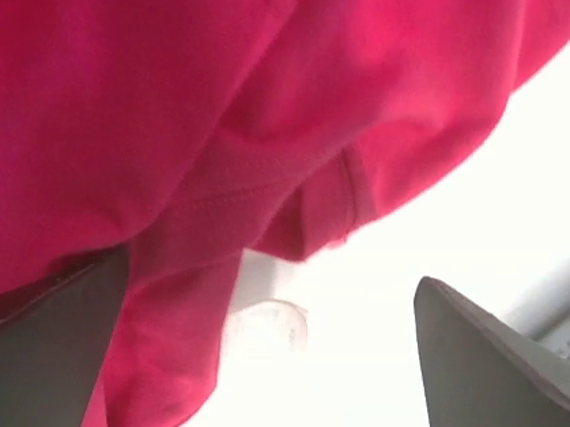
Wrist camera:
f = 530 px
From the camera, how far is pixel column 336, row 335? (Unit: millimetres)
About 218 mm.
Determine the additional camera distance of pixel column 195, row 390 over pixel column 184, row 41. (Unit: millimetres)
About 51 mm.
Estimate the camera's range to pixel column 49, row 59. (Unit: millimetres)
About 103 mm.
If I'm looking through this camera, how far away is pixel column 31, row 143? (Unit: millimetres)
About 108 mm.
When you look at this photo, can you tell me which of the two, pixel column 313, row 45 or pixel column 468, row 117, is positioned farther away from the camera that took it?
Pixel column 468, row 117.
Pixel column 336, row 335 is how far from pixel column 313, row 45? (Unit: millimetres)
About 133 mm.
